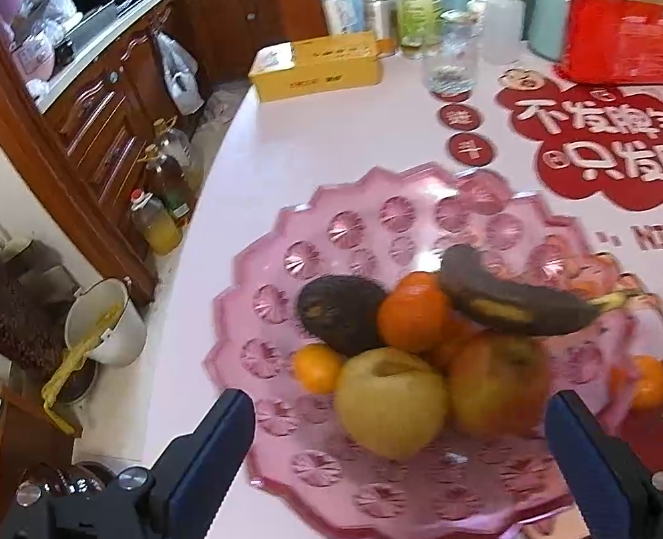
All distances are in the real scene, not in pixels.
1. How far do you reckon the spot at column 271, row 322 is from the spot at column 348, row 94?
It's about 37.7 centimeters.
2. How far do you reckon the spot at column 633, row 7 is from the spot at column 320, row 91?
It's about 47.9 centimeters.
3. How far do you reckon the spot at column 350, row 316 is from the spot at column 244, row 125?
It's about 38.4 centimeters.
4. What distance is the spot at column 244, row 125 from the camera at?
Estimated at 53.1 centimeters.
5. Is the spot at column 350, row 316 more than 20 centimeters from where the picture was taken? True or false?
True.
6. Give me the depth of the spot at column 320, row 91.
54.9 centimeters.
